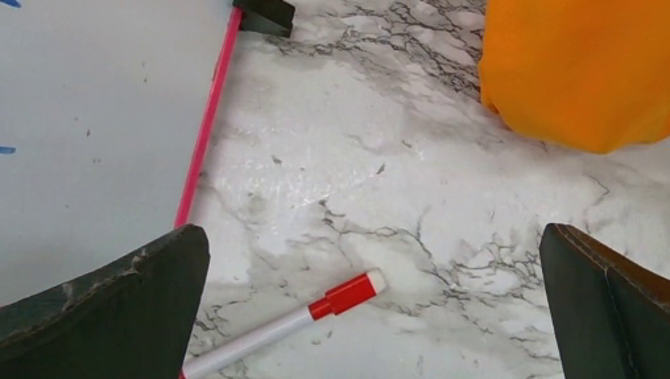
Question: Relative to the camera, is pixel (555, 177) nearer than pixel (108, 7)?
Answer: no

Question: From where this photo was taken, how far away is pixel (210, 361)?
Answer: 29.1 centimeters or so.

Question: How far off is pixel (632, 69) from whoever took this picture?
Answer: 19.6 centimeters.

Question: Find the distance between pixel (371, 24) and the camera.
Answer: I'd estimate 31.4 centimeters.

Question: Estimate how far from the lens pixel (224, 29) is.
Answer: Estimated at 28.5 centimeters.

